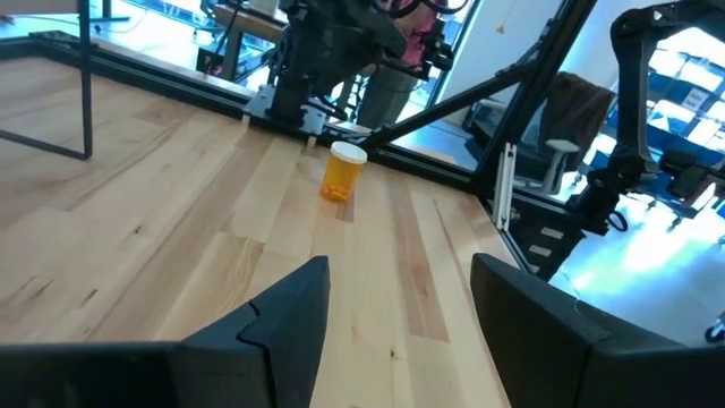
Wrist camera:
Query: Which of pixel <78, 231> or pixel <646, 221> is the shorter distance from the camera?
Result: pixel <78, 231>
Query: Work out how far pixel <184, 48> is from the camera's viewpoint. Measure in centimeters. Digits only.
Result: 339.0
Query: What depth does the camera see pixel <146, 100> at, in centimeters? Digits only.
Result: 52.6
